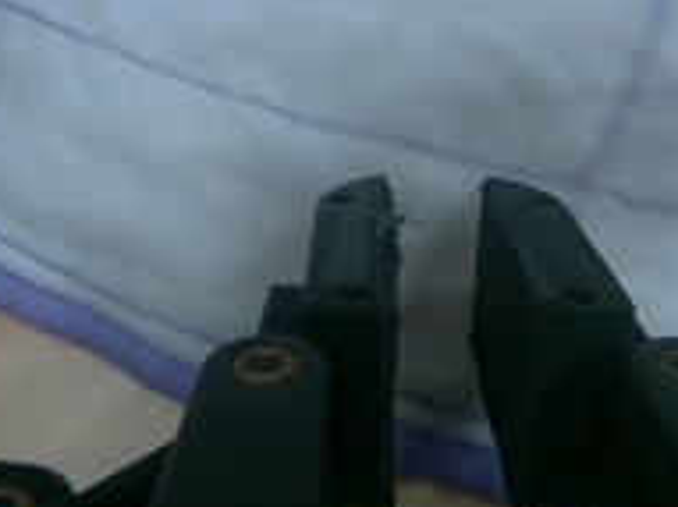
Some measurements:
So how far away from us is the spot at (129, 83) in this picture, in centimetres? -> I'd say 14.5 cm.
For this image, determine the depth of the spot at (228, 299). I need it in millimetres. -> Close to 127 mm.
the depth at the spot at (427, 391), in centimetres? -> The spot at (427, 391) sits about 10.4 cm away.
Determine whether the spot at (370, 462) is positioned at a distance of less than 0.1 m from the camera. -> Yep.
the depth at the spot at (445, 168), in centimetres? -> I'd say 12.8 cm.
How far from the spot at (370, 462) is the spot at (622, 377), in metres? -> The distance is about 0.026 m.
